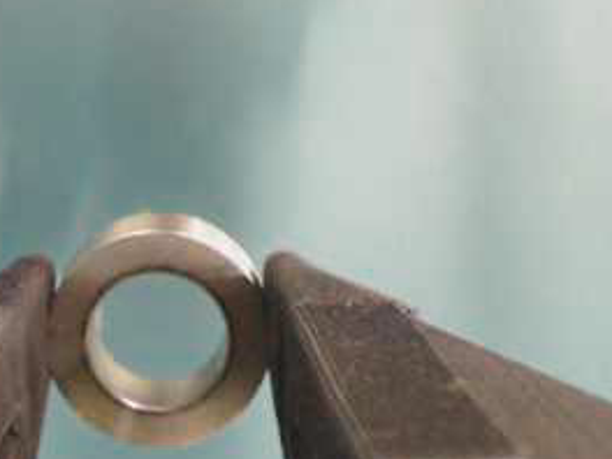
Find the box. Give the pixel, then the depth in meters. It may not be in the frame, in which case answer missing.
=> missing
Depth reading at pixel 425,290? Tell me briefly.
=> 0.240 metres or so.
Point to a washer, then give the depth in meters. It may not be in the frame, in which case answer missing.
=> 161,328, 0.229 metres
